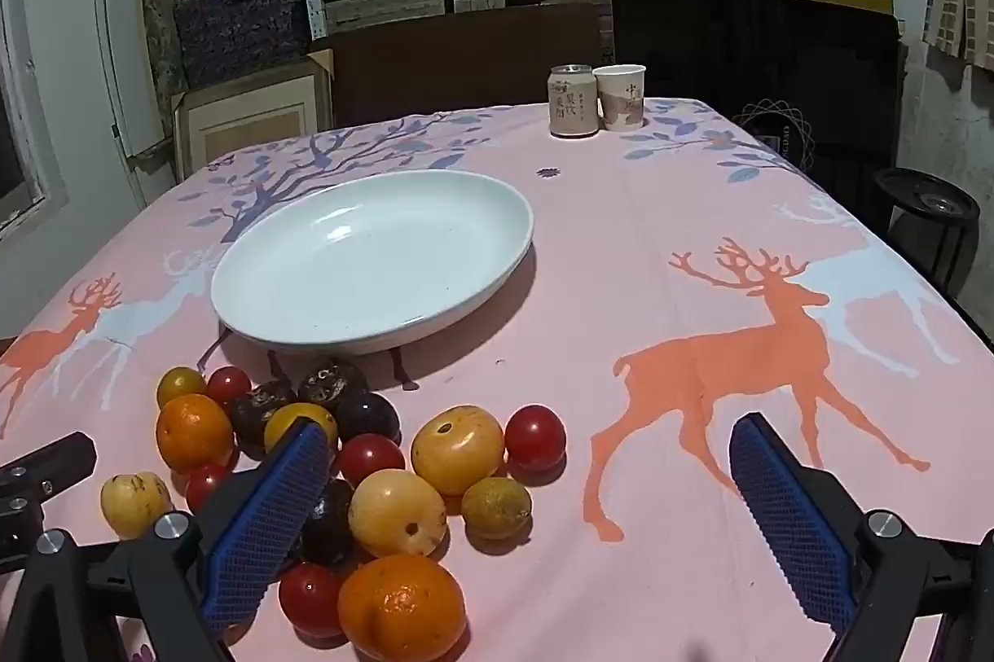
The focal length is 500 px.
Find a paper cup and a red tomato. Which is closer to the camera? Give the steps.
Paper cup: at (620, 85), depth ≈ 62.0 cm
Red tomato: at (534, 431), depth ≈ 21.7 cm
Comparison: 21.7 < 62.0
Answer: red tomato
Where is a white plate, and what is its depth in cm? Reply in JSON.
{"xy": [376, 262], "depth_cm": 39.2}
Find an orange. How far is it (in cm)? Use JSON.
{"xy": [398, 607], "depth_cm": 13.6}
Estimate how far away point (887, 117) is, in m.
1.343
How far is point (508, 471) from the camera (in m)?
0.226
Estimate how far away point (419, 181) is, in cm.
47.2
